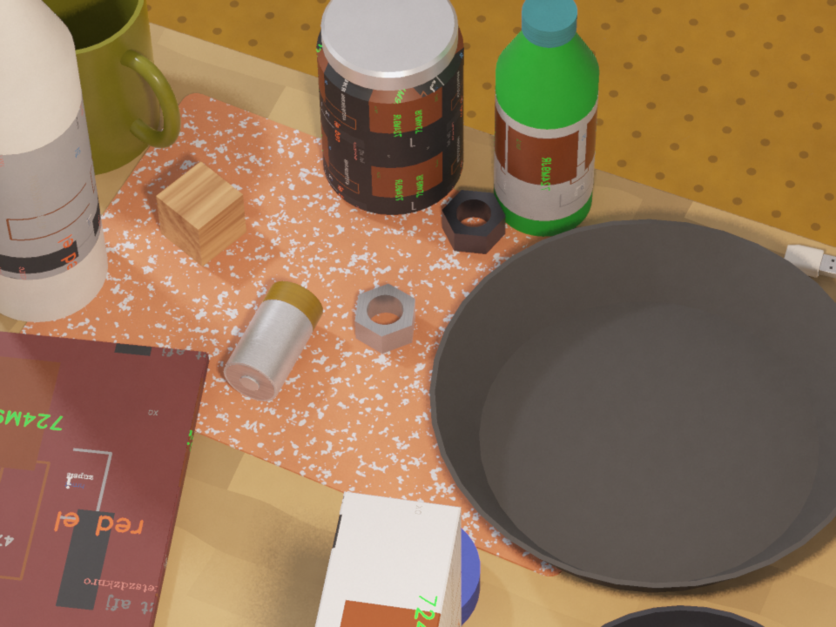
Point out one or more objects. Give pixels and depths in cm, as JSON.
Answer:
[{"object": "USB stick", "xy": [812, 260], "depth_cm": 171.8}, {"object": "jar", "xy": [391, 102], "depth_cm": 166.3}]

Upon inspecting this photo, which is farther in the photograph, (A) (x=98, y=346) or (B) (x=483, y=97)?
(B) (x=483, y=97)

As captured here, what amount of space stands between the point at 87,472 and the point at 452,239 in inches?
10.02

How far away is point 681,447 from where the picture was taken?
164.9 centimetres

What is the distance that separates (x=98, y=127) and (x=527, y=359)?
28.4 cm

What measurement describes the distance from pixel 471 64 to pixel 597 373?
1416mm

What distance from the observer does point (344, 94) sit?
5.479 ft

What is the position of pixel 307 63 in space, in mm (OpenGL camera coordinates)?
(-112, 255, -3069)

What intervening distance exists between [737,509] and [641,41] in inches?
59.33

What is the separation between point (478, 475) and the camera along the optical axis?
162.9 cm

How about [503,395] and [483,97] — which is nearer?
[503,395]

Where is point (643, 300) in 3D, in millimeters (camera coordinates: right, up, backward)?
(128, 8, -1707)

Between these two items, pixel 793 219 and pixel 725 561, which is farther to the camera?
pixel 793 219

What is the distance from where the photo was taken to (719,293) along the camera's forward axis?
169.6cm

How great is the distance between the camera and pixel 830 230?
9.630ft

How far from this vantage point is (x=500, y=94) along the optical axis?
65.55 inches

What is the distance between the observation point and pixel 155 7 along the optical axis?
311.6 cm

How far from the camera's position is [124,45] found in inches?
67.03
